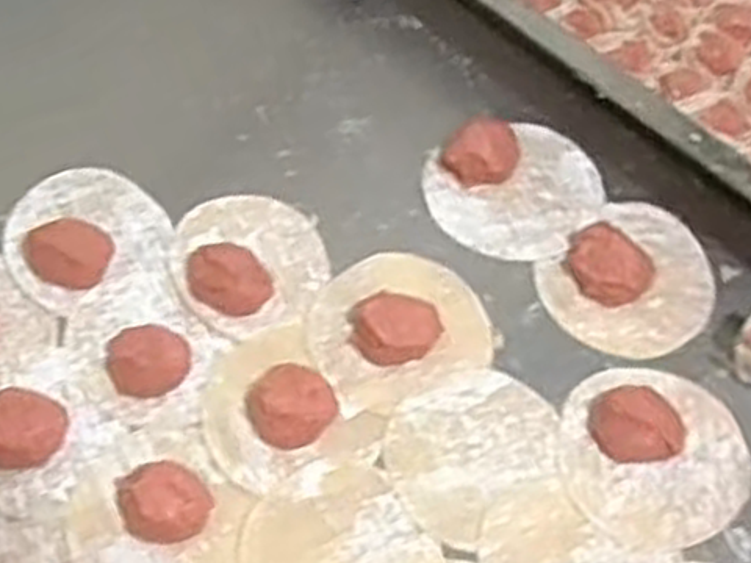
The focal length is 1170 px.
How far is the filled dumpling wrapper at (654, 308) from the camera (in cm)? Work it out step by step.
Edge pixels: (564, 331), (688, 227)
Real size ≈ 7.7 cm
Size in the image = √((688 - 564)² + (331 - 227)²) = 162 px
Depth = focal length × real size / size in the image = 1170 × 7.7 / 162 = 55.6 cm
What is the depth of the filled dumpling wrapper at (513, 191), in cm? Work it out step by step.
Edge pixels: (421, 190), (605, 190)
Real size ≈ 9.1 cm
Size in the image = 605 - 421 = 184 px
Depth = focal length × real size / size in the image = 1170 × 9.1 / 184 = 57.9 cm
